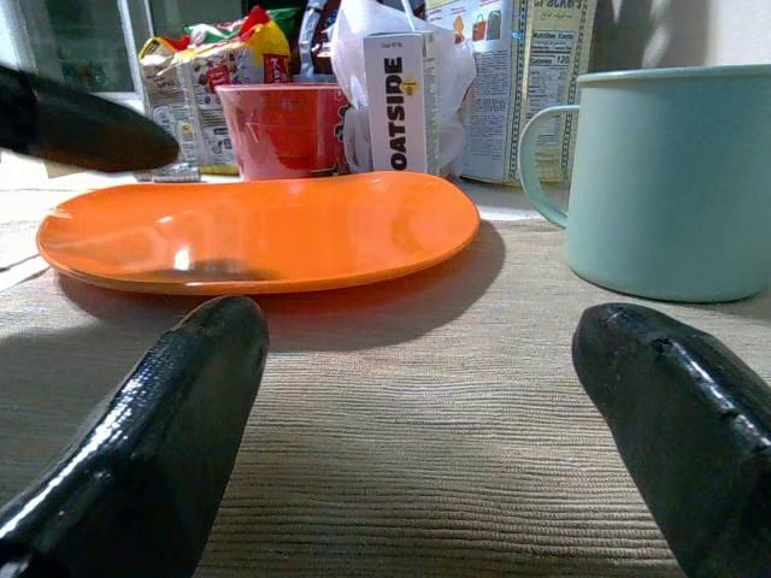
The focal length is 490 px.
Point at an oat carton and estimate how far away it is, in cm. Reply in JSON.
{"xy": [404, 101], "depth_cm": 35.4}
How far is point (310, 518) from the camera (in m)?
0.092
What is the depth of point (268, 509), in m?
0.093
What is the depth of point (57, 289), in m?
0.200
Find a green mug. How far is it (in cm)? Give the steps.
Location: (675, 181)
Edges: (645, 70), (645, 298)
Size in the image = 298 − 70 = 228 px
Physical size ≈ 8.1 cm
Distance = focal length × physical size / size in the image = 490 × 8.1 / 228 = 17.4 cm
